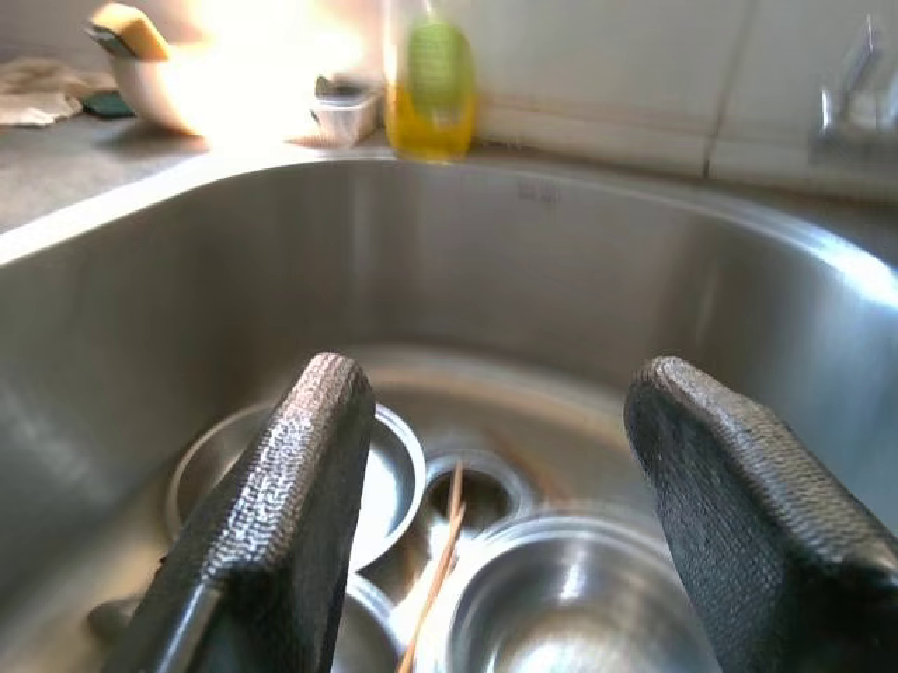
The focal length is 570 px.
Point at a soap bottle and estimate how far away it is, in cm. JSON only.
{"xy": [428, 63], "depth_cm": 39.9}
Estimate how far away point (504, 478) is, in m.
0.438
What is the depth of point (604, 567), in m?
0.304
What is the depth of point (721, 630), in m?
0.069
